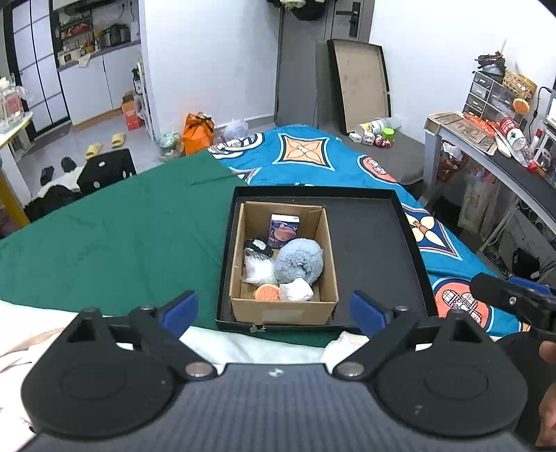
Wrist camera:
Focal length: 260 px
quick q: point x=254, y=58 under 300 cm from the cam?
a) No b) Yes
b
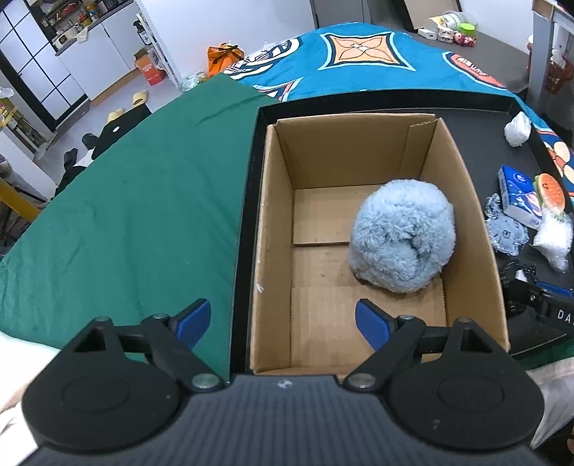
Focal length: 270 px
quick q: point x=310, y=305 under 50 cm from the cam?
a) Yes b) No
a
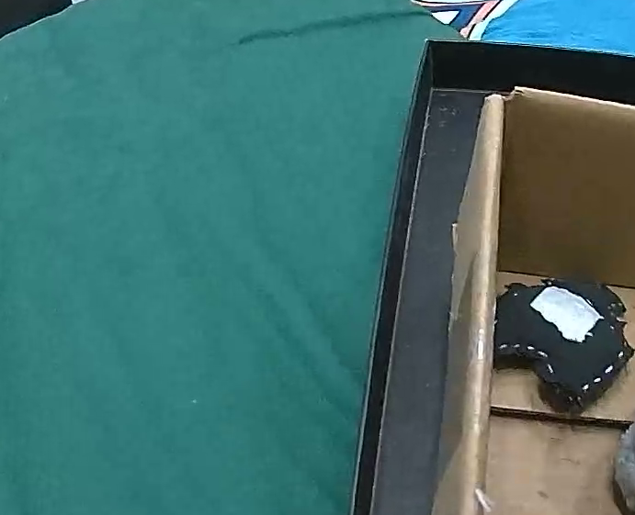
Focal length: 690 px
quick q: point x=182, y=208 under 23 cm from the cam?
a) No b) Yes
a
